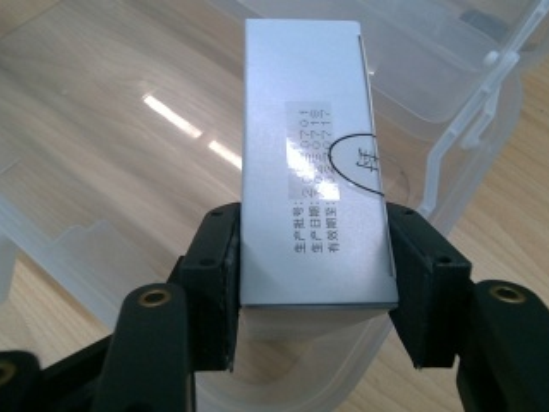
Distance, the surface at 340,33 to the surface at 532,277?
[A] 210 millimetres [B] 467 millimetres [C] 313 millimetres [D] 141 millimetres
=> [A] 210 millimetres
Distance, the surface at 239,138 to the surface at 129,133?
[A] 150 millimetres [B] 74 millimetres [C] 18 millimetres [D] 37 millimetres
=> [B] 74 millimetres
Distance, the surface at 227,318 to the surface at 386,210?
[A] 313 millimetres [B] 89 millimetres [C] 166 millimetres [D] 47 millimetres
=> [D] 47 millimetres
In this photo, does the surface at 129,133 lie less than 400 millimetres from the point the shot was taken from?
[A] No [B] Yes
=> [B] Yes
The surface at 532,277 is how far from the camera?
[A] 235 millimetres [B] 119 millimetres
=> [A] 235 millimetres
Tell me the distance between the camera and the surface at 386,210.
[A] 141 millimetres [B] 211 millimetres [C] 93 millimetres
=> [C] 93 millimetres
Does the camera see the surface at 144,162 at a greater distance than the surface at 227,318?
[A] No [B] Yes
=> [B] Yes
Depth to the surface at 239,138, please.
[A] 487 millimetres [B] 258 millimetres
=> [B] 258 millimetres
